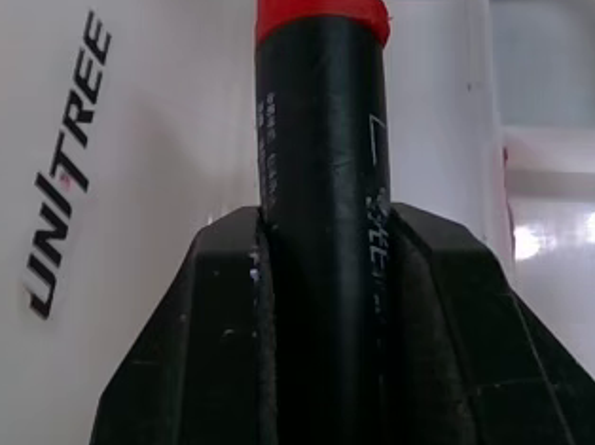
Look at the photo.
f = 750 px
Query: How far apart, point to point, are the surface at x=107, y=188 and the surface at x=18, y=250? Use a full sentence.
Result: The distance of the surface at x=107, y=188 from the surface at x=18, y=250 is about 23 millimeters.
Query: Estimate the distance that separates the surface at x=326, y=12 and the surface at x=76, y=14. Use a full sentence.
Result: The distance separating the surface at x=326, y=12 and the surface at x=76, y=14 is roughly 47 millimeters.
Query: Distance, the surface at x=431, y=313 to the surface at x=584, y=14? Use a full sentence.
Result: In the real scene, the surface at x=431, y=313 and the surface at x=584, y=14 are separated by 147 millimeters, point to point.
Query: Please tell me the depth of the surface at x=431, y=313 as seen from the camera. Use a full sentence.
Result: The camera sees the surface at x=431, y=313 at a depth of 74 millimeters.
